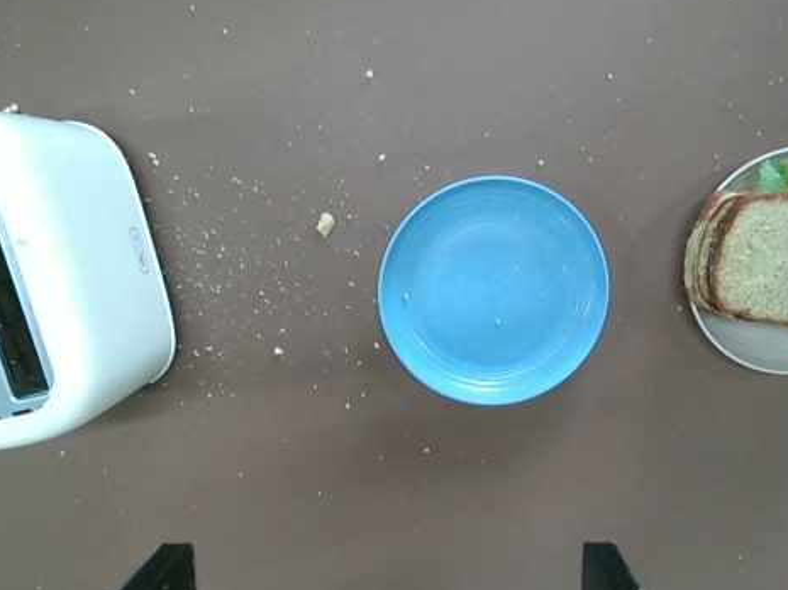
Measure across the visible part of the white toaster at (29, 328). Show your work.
Actual size ≈ 21.7 cm
Edge pixels: (29, 117), (29, 443)
Size in pixels = 443 - 117 = 326 px
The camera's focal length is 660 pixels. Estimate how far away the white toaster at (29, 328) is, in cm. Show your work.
Depth = focal length * actual size / size in pixels = 660 * 21.7 / 326 = 43.9 cm
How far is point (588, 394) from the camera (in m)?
0.60
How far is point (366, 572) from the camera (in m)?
0.63
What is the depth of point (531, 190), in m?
0.55
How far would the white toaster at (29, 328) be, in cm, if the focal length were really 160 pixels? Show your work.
Depth = focal length * actual size / size in pixels = 160 * 21.7 / 326 = 10.7 cm
